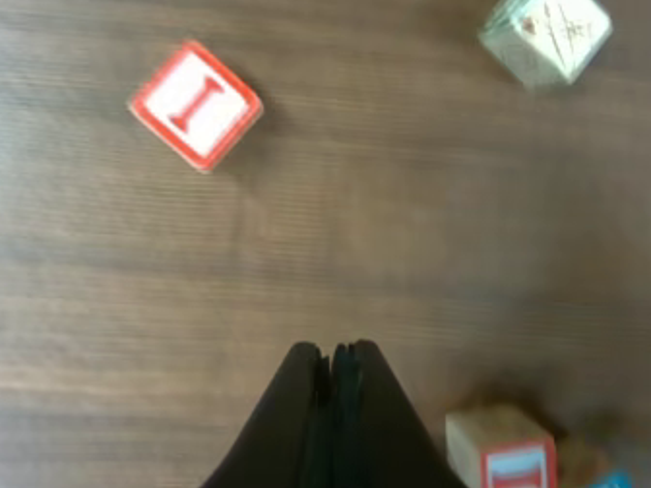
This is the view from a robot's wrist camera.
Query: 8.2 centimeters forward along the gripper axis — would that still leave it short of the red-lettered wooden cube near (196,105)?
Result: Yep
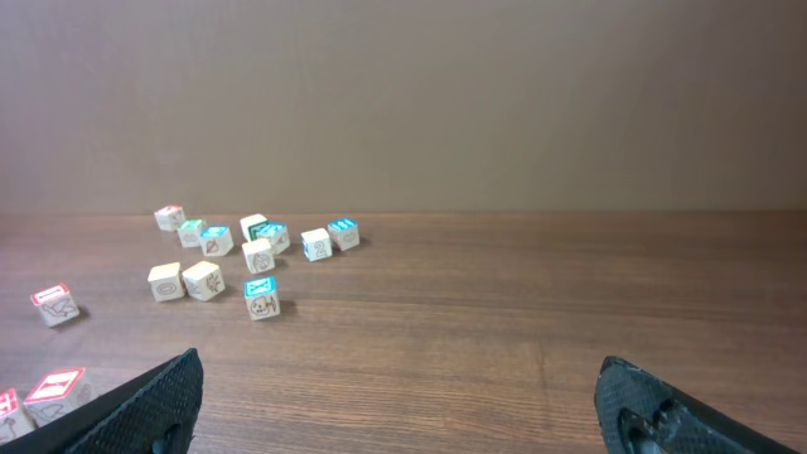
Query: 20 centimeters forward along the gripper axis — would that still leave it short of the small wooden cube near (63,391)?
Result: Nope
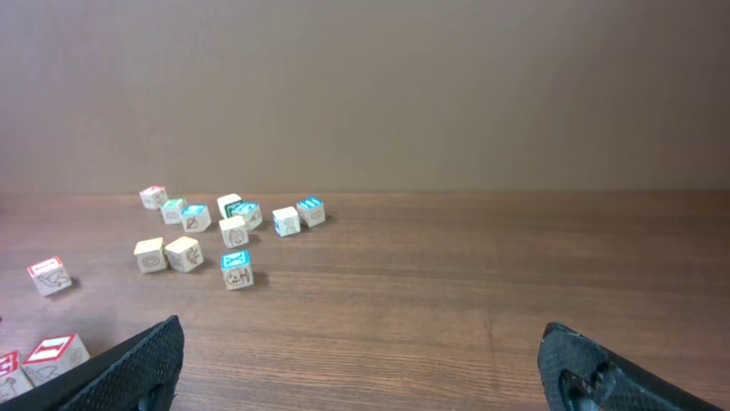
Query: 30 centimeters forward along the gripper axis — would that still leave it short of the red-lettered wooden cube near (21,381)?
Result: Nope
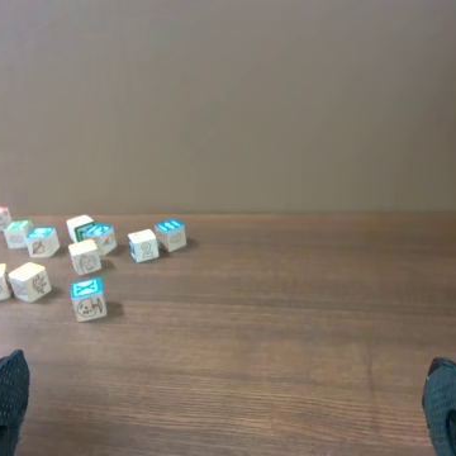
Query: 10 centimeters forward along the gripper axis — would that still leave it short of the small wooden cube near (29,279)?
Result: Yep
